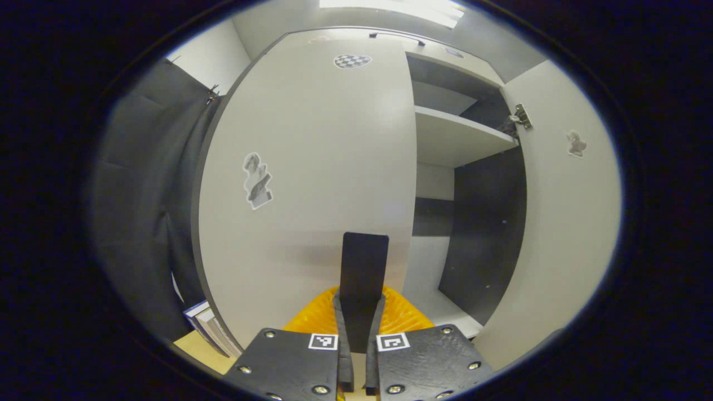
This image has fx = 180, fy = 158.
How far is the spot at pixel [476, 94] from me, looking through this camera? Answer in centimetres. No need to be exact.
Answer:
30
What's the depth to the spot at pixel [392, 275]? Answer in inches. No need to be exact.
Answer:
7
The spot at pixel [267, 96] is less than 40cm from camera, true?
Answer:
Yes.
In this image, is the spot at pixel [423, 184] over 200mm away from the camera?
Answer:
Yes.
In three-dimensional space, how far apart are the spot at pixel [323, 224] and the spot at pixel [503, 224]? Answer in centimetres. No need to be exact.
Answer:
36
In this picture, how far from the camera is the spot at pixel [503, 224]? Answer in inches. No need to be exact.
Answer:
11
